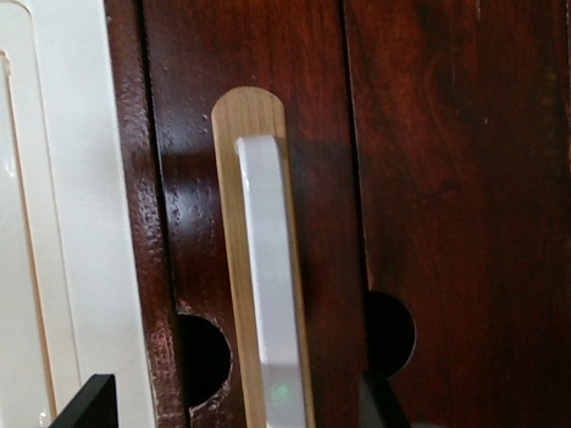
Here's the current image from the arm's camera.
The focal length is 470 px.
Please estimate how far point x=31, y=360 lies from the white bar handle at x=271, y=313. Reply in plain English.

Roughly 0.107 metres.

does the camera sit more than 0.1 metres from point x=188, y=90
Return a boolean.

true

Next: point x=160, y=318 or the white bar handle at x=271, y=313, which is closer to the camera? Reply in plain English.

The closer one is the white bar handle at x=271, y=313.

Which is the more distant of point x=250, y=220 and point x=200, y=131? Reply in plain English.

The more distant is point x=200, y=131.

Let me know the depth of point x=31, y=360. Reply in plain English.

Roughly 0.192 metres.

